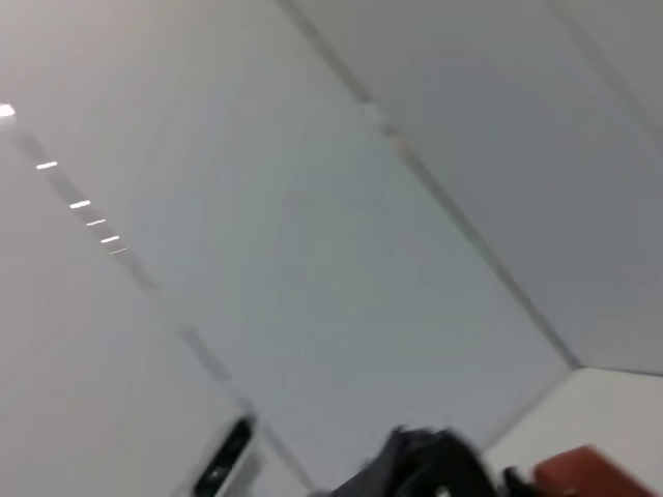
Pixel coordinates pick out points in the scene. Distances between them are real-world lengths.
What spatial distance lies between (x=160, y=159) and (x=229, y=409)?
351mm

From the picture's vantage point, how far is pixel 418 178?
92.6 centimetres

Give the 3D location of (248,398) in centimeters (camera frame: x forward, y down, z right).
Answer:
(85.8, 20.2, -12.3)

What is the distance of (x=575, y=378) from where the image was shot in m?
0.903

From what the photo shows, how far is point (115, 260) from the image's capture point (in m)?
0.836

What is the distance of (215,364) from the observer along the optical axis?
85.3cm

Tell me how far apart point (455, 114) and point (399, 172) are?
0.499 feet

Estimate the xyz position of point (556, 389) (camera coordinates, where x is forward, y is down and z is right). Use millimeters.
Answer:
(906, 201, 313)

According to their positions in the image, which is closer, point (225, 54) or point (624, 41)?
point (624, 41)

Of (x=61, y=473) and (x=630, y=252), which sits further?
(x=61, y=473)

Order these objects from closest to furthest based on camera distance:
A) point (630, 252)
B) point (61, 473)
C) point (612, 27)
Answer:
point (612, 27)
point (630, 252)
point (61, 473)

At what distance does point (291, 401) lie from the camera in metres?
0.868

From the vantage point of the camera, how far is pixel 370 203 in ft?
2.985

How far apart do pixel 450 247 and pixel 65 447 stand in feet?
1.924

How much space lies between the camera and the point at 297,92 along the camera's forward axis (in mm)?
898

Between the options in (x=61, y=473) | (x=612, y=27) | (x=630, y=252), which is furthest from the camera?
(x=61, y=473)

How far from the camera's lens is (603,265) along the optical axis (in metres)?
0.724

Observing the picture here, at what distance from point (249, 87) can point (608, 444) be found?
642 mm

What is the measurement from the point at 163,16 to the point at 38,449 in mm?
594

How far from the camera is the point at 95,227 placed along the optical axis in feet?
2.730

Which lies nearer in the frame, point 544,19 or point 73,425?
point 544,19

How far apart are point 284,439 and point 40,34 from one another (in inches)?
24.71

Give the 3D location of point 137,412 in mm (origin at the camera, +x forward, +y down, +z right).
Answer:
(830, 214, -264)
